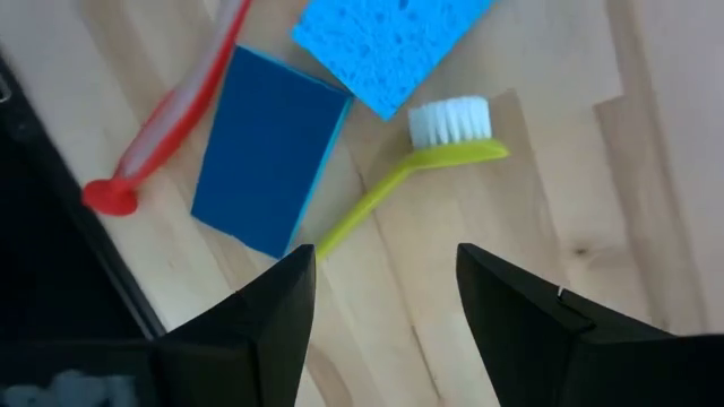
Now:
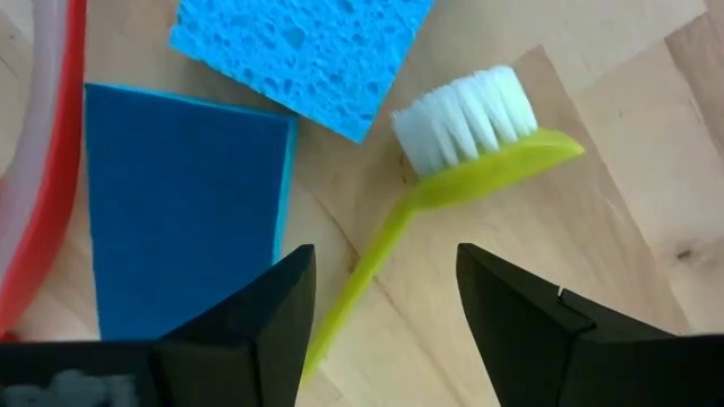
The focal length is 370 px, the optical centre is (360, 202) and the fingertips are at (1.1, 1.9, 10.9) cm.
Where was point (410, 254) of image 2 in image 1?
[399, 201]
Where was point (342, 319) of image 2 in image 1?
[342, 235]
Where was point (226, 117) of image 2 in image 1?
[311, 86]
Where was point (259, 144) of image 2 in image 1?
[324, 109]
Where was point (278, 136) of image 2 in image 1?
[338, 106]
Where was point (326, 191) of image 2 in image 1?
[358, 148]
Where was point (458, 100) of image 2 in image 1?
[445, 109]
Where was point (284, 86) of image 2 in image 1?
[350, 76]
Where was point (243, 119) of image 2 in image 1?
[321, 90]
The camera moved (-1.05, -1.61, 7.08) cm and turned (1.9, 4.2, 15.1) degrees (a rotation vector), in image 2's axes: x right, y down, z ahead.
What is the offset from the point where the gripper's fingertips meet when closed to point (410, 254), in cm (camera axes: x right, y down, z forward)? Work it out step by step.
Same point in image 1: (399, 201)
Lens distortion: small
Without the rotation = (399, 201) rotated by (-1.9, -4.2, -15.1) degrees = (372, 207)
Shift in y = 207 - 254 = -47 px
Pixels from centre = 207 - 202 = 5 px
Depth = (focal length · move down - pixels from centre · move ahead) / shift = (370 · (-1.61) - 5 · 7.08) / (-47) = (-595.7 - 35.4) / (-47) = -631.1 / (-47) = 13.4 cm
Right of the camera = (x - centre x) · depth / focal length = (410 - 360) · 13.4 / 370 = 1.8 cm
Down from the camera = (y - centre y) · depth / focal length = (254 - 202) · 13.4 / 370 = 1.9 cm
From the fingertips = (right, down, depth) - fingertips = (1.8, 1.9, 13.4) - (1.1, 1.9, 10.9) = (0.7, 0.0, 2.5) cm
Would closing now pinch that exact spot? no
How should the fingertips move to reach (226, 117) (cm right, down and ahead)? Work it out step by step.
Same point in image 1: (311, 86)
Lens distortion: small
Without the rotation = (311, 86) rotated by (-1.9, -4.2, -15.1) degrees = (257, 118)
Shift in x = 257 - 226 = 31 px
Pixels from centre = 257 - 360 = -103 px
Depth = (focal length · move right - pixels from centre · move ahead) / shift = (370 · (-1.05) - (-103) · 7.08) / 31 = (-388.5 - (-729.24)) / 31 = 340.74 / 31 = 11.0 cm
Right of the camera = (x - centre x) · depth / focal length = (226 - 360) · 11.0 / 370 = -4.0 cm
Down from the camera = (y - centre y) · depth / focal length = (117 - 202) · 11.0 / 370 = -2.5 cm
From the fingertips = (right, down, depth) - fingertips = (-4.0, -2.5, 11.0) - (1.1, 1.9, 10.9) = (-5.1, -4.4, 0.1) cm
Would closing now pinch that exact spot? no
